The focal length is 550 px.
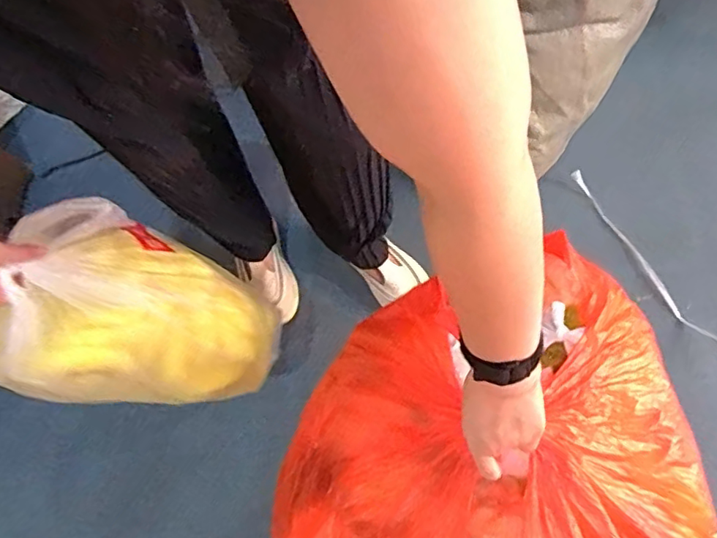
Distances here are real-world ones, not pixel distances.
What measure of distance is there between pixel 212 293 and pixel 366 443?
0.30 meters

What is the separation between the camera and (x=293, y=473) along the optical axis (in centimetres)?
68.4

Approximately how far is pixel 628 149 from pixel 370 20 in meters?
1.04

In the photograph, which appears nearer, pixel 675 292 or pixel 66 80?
pixel 66 80

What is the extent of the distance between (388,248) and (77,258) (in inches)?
20.81

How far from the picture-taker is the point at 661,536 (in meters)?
0.54

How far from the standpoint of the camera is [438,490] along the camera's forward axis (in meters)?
0.58

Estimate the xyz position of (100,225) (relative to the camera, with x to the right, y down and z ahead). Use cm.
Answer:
(-32.3, -5.5, 74.8)

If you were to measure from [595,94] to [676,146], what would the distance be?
0.24m

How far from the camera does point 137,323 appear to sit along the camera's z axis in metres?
0.70

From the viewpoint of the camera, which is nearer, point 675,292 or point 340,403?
point 340,403

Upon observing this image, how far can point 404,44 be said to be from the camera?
0.762 ft

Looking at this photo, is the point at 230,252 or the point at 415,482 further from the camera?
the point at 230,252

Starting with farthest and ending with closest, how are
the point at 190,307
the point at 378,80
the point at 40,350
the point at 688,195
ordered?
the point at 688,195 → the point at 190,307 → the point at 40,350 → the point at 378,80

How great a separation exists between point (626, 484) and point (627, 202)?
2.257ft

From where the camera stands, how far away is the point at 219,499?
1.25 metres

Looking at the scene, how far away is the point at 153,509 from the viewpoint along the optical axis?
3.911 ft

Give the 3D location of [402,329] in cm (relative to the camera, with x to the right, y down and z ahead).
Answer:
(5.6, 7.4, 67.8)

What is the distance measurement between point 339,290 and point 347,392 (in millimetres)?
500

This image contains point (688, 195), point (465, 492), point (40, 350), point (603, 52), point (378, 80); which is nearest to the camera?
point (378, 80)

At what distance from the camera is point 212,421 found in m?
1.34

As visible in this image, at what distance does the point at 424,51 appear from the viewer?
0.23 metres

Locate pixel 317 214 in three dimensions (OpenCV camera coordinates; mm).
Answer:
(-70, -97, 1016)
